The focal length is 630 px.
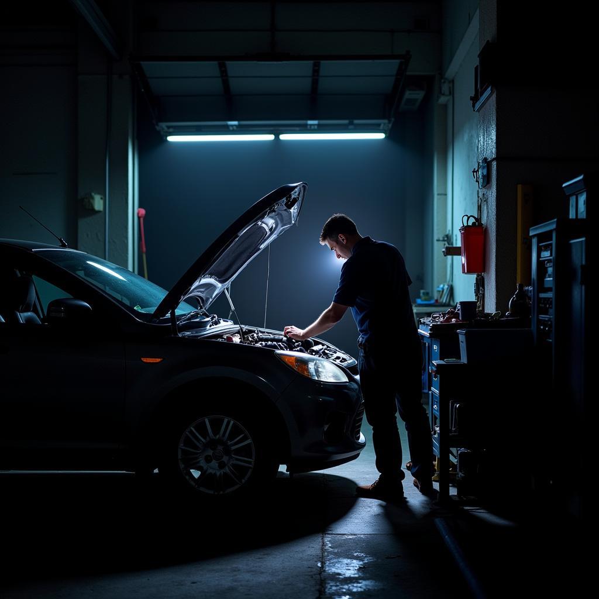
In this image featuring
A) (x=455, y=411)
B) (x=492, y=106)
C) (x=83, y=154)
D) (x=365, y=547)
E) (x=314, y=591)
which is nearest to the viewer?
(x=314, y=591)

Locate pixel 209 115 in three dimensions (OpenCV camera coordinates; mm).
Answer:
(-1350, -2748, 9344)

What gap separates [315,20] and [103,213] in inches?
163

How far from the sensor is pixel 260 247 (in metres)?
4.49

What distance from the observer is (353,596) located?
2496mm

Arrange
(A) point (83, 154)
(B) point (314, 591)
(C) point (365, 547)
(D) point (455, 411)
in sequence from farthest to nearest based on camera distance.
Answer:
(A) point (83, 154) → (D) point (455, 411) → (C) point (365, 547) → (B) point (314, 591)

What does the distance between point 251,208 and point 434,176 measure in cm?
601

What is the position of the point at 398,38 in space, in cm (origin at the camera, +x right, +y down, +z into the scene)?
(143, -379, 910)

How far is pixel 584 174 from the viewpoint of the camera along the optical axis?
3145 millimetres

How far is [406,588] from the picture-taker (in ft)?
8.41

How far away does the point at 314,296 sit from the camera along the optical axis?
985cm

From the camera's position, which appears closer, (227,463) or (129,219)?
(227,463)

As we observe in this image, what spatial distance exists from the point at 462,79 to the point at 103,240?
5327mm

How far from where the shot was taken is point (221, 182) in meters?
9.90

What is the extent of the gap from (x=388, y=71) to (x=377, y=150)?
1574 mm

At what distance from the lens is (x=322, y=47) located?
9.10 metres

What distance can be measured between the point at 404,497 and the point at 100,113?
7236mm

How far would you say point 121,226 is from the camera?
351 inches

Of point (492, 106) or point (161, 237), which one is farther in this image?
point (161, 237)

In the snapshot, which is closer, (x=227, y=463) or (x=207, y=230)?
(x=227, y=463)

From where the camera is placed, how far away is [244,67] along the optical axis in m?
8.43

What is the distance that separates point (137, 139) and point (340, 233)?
6750 millimetres

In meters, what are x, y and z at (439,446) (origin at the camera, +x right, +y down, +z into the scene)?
(0.79, 0.82, 3.51)
